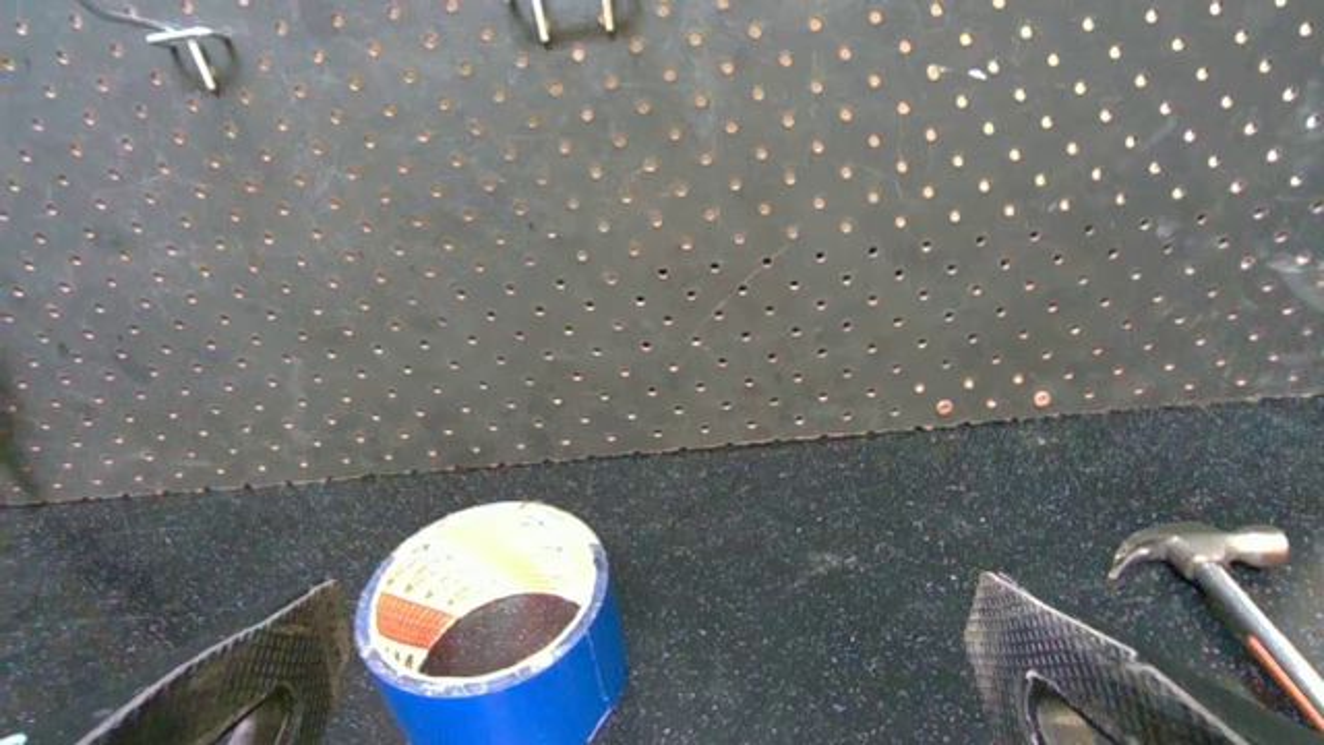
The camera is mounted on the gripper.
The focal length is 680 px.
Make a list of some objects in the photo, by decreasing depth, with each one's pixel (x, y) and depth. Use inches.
- metal pegboard hook: [164, 34]; 11.6 in
- claw hammer: [1200, 553]; 10.3 in
- blue tape roll: [561, 694]; 8.7 in

